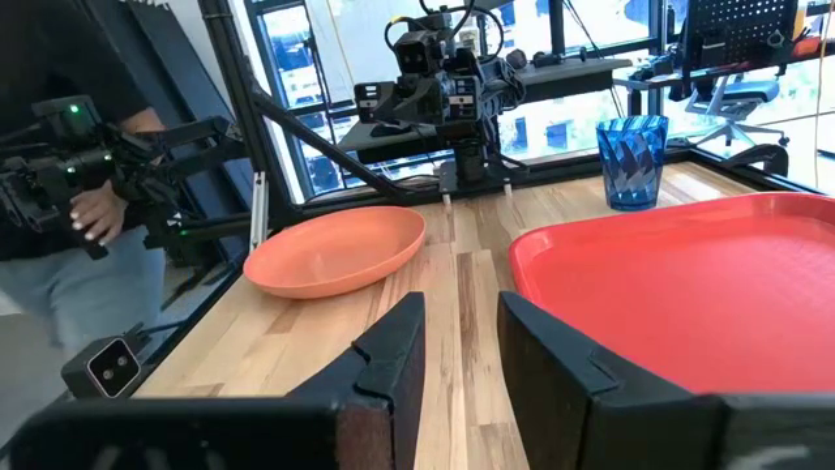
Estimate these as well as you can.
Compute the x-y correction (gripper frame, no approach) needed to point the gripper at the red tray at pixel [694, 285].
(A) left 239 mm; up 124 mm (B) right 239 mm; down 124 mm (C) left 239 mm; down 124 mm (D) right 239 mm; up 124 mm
B
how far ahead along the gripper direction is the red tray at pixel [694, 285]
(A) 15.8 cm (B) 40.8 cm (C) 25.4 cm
C
